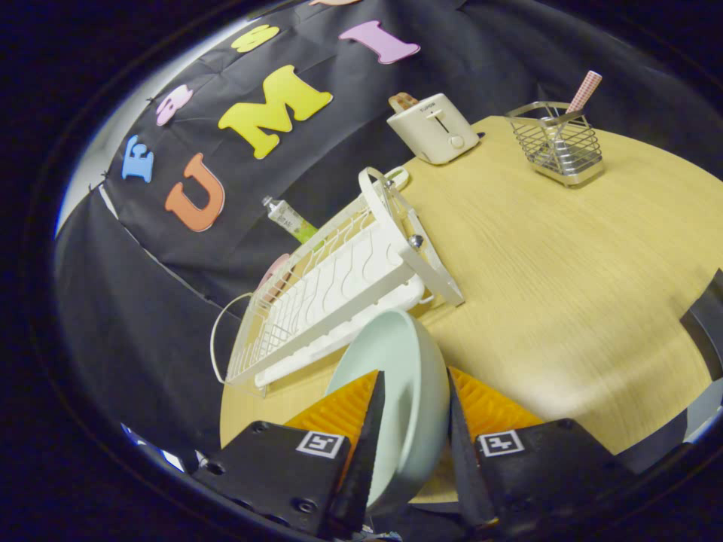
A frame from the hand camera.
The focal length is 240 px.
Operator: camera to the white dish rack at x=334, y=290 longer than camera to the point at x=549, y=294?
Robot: Yes
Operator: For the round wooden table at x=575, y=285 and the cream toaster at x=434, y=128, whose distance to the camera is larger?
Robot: The cream toaster
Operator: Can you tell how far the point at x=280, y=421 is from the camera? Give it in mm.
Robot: 282 millimeters
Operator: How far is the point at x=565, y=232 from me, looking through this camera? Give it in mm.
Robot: 158 millimeters
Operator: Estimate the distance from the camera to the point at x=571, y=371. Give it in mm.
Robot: 91 millimeters
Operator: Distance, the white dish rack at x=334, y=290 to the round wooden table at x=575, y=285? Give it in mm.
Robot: 308 millimeters
